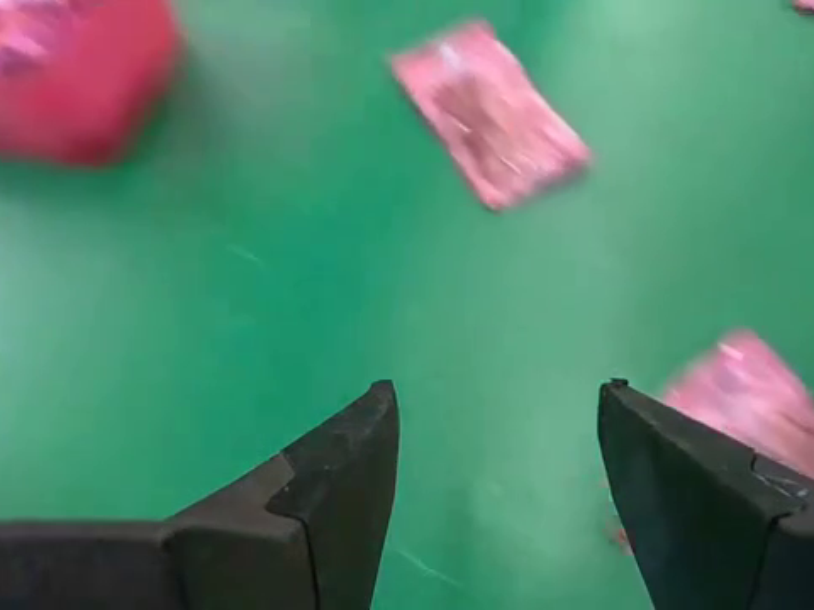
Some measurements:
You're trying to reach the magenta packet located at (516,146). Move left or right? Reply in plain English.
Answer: With respect to the fingers, the magenta packet located at (516,146) is located on the right.
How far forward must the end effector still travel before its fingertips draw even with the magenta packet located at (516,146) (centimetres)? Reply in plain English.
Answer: The forward offset of the magenta packet located at (516,146) from the gripper's fingertips along the gripper's pointing direction is 20.1 centimetres.
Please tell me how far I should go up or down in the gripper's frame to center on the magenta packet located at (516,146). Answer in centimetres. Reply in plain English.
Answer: The TCP, moving up or down in the tool frame to center on the magenta packet located at (516,146), needs to go 3.8 centimetres up.
